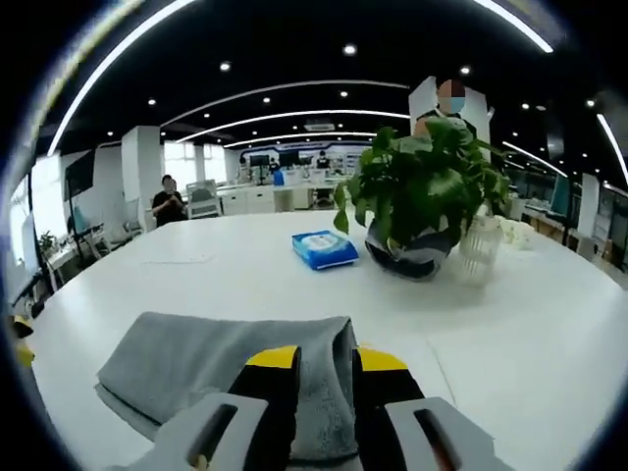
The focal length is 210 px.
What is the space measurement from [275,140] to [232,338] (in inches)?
241.19

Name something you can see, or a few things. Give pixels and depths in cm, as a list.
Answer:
- potted plant (423, 197): 26.7 cm

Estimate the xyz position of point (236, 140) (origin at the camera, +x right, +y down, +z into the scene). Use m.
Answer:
(-2.597, -3.327, 5.213)

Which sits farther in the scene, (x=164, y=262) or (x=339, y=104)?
(x=339, y=104)

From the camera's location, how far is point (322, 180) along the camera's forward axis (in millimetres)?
3199

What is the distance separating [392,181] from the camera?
1.042 feet

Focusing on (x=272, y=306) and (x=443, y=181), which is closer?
(x=443, y=181)

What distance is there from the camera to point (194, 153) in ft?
14.963

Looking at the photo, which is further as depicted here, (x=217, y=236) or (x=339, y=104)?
(x=339, y=104)

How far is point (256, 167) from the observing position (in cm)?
490.0

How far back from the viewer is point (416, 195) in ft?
0.912

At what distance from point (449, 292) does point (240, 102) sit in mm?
4921

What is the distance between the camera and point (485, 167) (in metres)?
0.246

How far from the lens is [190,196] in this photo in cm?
239.7

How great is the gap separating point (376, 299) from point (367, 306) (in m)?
0.024

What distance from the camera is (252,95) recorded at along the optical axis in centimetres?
320.3

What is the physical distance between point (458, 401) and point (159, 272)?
656 mm

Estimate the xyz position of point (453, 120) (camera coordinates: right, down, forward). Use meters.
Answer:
(0.249, -0.250, 0.277)
